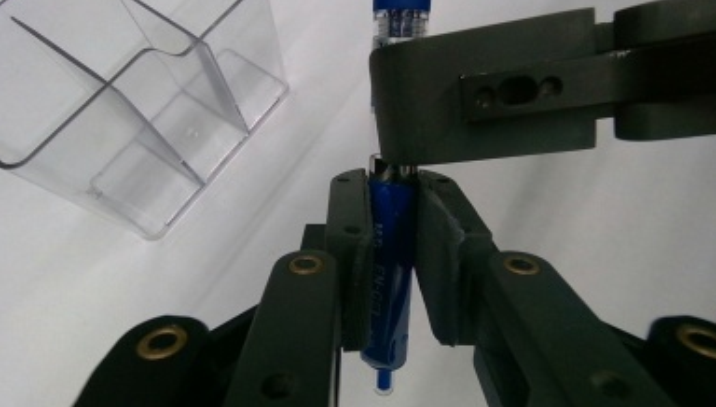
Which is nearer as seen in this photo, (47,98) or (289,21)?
(47,98)

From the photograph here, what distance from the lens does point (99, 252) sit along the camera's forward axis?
224mm

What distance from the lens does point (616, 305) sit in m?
0.219

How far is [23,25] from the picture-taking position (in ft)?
0.511

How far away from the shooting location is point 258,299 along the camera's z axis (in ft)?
0.714

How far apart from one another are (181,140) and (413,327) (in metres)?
0.150

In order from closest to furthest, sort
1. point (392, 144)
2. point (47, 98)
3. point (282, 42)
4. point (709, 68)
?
point (709, 68) < point (392, 144) < point (47, 98) < point (282, 42)

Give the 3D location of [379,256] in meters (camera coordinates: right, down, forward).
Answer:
(0.006, 0.014, 0.108)

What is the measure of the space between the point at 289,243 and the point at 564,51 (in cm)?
18.4

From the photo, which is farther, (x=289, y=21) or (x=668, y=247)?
(x=289, y=21)

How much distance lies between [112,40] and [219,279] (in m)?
0.131

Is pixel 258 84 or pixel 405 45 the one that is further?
pixel 258 84

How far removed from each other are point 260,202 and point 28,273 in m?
0.129

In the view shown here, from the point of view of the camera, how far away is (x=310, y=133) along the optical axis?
250mm

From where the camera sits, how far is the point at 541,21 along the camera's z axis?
0.065 metres

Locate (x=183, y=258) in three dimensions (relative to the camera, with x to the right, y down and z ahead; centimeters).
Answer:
(-9.6, 3.0, 22.4)

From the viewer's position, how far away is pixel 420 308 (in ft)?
0.712

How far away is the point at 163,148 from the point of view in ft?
0.614

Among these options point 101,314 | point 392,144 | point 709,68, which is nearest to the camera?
point 709,68

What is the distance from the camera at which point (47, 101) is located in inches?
7.40

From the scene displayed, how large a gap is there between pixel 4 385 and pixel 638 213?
353 millimetres

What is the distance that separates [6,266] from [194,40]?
0.550 feet

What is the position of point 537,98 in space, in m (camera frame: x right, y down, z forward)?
(0.030, -0.017, 0.066)
